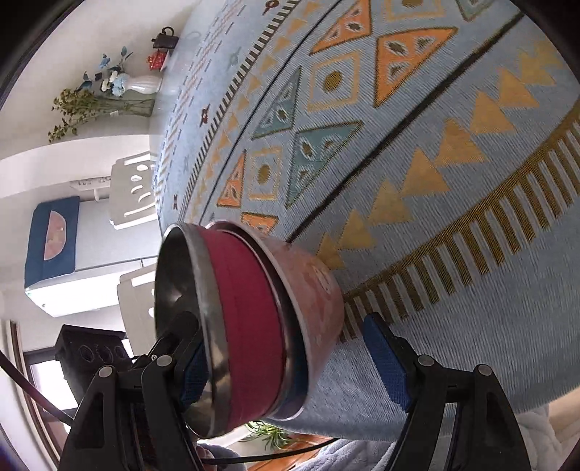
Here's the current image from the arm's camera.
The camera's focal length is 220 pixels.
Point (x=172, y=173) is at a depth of 41.0 centimetres.
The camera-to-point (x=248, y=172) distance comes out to 20.5 centimetres.
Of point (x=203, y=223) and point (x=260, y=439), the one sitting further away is point (x=260, y=439).
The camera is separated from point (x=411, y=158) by 9.9 centimetres.
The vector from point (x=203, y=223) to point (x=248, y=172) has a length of 13.1 centimetres.
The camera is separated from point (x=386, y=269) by 12.2 centimetres.
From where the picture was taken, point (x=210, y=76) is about 25.2 centimetres away.
